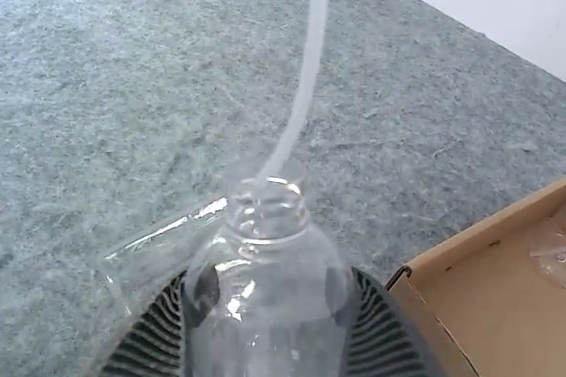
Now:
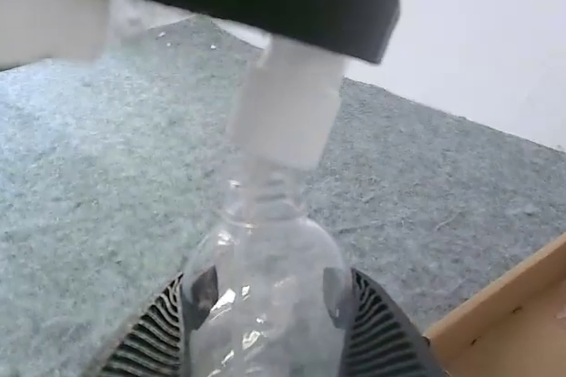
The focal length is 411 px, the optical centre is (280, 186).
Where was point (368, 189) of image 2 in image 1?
[371, 105]
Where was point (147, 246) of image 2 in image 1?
[139, 139]
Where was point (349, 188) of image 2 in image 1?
[353, 101]
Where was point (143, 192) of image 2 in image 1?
[134, 78]
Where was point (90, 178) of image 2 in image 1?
[76, 56]
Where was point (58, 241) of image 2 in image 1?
[44, 123]
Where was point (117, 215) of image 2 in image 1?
[107, 102]
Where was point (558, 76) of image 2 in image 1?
out of view
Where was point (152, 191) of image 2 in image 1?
[144, 79]
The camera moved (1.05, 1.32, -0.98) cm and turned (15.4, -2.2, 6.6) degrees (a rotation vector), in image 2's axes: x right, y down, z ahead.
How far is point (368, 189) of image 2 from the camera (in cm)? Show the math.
In image 1: (371, 105)
Lens distortion: small
With the camera's turn undone = (371, 105) rotated by (-15.4, 2.2, -6.6) degrees = (382, 205)
Disparity in y = 205 - 189 = 16 px
Pixels from centre = 205 - 186 = 19 px
Depth = (focal length × move down - pixels from centre × move ahead) / disparity = (411 × 1.32 - 19 × (-0.98)) / 16 = (542.52 - (-18.62)) / 16 = 561.14 / 16 = 35.1 cm
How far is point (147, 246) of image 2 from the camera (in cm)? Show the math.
In image 1: (139, 139)
Lens distortion: small
With the camera's turn undone = (139, 139) rotated by (-15.4, 2.2, -6.6) degrees = (157, 266)
Disparity in y = 266 - 246 = 20 px
Pixels from centre = 266 - 186 = 80 px
Depth = (focal length × move down - pixels from centre × move ahead) / disparity = (411 × 1.32 - 80 × (-0.98)) / 20 = (542.52 - (-78.4)) / 20 = 620.92 / 20 = 31.0 cm
